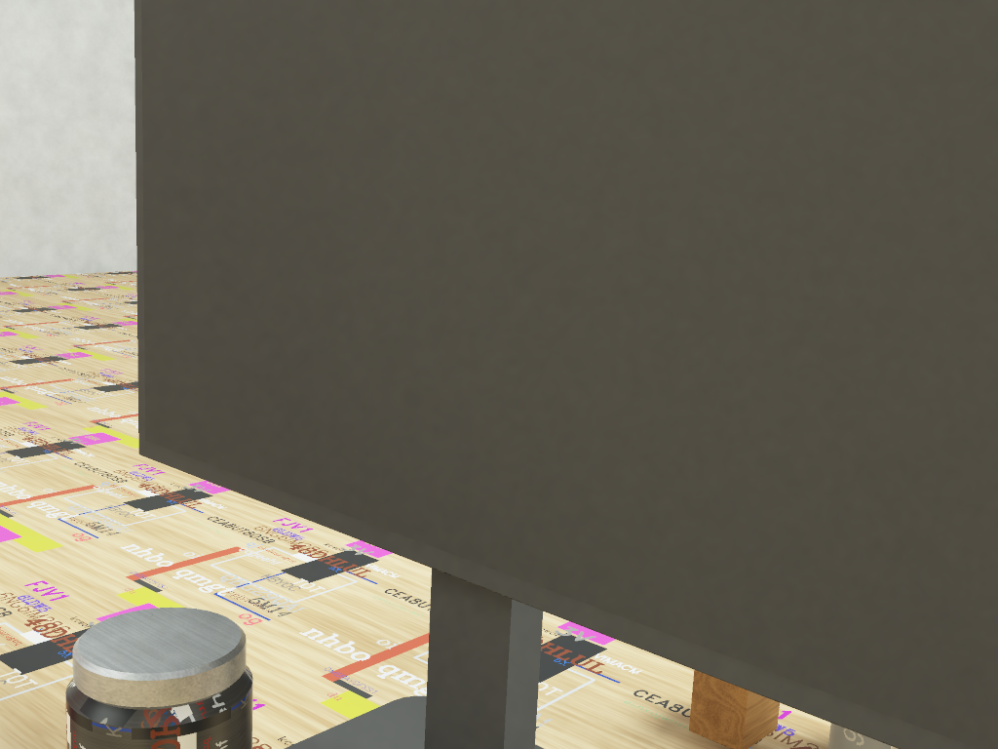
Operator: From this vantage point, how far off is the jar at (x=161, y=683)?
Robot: Somewhere near 43.6 cm.
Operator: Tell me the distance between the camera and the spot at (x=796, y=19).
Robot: Looks like 41.2 cm.
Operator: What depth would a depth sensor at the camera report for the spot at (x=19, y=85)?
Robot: It's 263.0 cm away.
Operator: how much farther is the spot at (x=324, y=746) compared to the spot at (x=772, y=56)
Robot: Around 22.5 cm deeper.
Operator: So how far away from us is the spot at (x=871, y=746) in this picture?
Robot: Roughly 64.0 cm.
